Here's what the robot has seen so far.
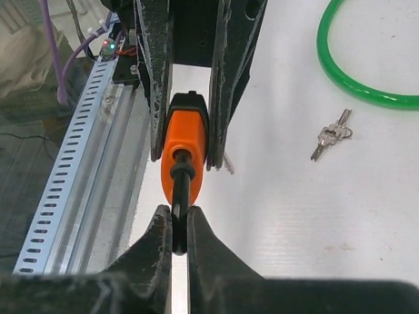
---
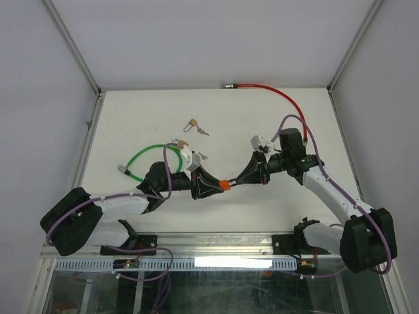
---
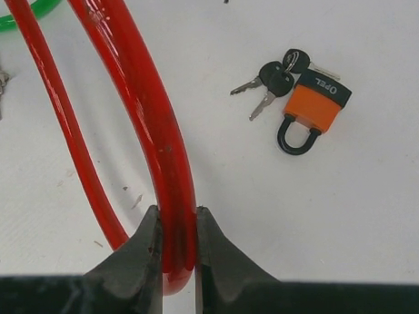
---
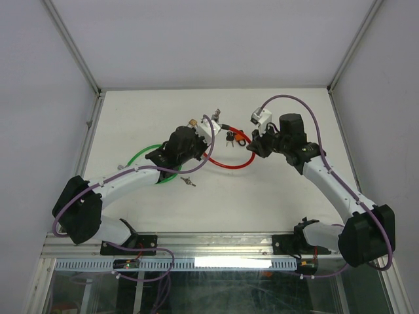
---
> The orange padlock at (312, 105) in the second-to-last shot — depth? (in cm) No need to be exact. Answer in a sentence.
The orange padlock at (312, 105) in the second-to-last shot lies at roughly 31 cm from the camera.
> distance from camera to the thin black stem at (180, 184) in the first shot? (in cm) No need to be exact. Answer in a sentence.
The distance from the camera to the thin black stem at (180, 184) in the first shot is 15 cm.
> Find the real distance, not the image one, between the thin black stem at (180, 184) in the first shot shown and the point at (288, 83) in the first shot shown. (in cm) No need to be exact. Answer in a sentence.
The thin black stem at (180, 184) in the first shot shown and the point at (288, 83) in the first shot shown are 31 cm apart.
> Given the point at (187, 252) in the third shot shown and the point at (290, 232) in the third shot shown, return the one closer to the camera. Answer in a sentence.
In the depth comparison of the point at (187, 252) in the third shot shown and the point at (290, 232) in the third shot shown, the closer one is the point at (187, 252) in the third shot shown.
